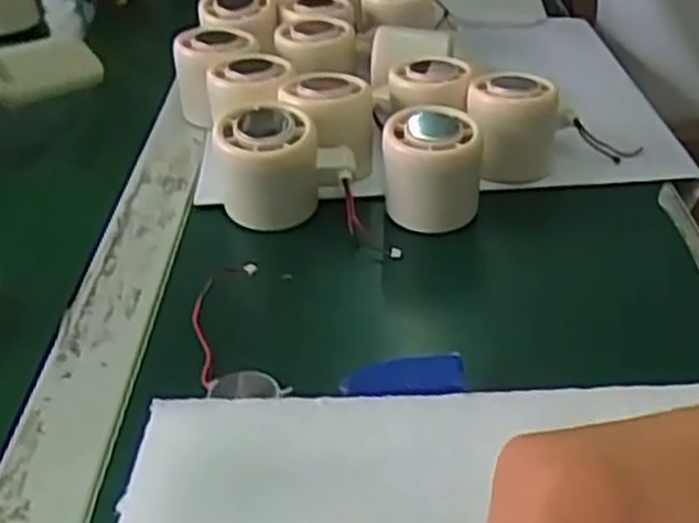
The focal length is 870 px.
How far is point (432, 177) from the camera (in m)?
0.465
